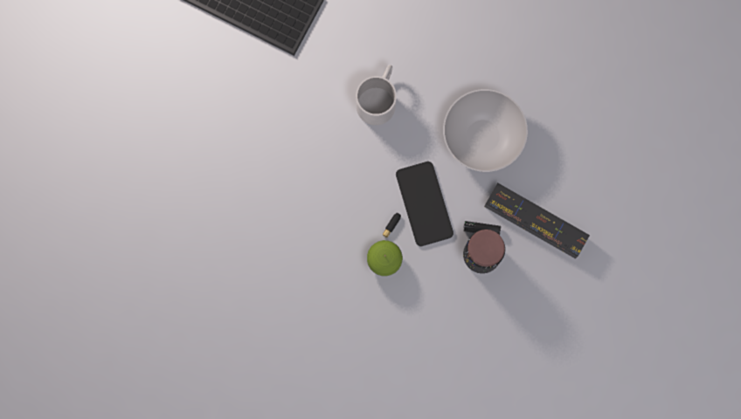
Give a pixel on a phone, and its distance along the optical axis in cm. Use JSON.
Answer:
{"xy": [424, 203], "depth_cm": 271.7}

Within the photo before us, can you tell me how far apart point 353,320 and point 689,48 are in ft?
2.786

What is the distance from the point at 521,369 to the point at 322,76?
686 millimetres

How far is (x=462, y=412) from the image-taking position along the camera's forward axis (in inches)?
104.81

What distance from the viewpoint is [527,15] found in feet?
9.139

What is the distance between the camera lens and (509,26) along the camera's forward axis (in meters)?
2.782

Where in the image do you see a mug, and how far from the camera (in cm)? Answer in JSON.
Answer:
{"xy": [377, 99], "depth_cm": 275.3}

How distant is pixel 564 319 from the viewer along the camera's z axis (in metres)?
2.691

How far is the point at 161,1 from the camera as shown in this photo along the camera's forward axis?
109.73 inches

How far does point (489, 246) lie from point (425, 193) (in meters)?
0.191

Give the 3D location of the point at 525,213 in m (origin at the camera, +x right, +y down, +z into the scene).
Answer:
(0.295, 0.007, 2.687)

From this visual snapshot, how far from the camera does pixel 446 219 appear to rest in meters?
2.712

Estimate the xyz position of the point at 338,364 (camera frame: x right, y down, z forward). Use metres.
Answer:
(-0.060, 0.294, 2.676)

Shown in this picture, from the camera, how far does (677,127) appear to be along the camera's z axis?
9.026 feet

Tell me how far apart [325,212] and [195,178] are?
0.855 ft

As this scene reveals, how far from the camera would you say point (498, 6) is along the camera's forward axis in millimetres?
2788
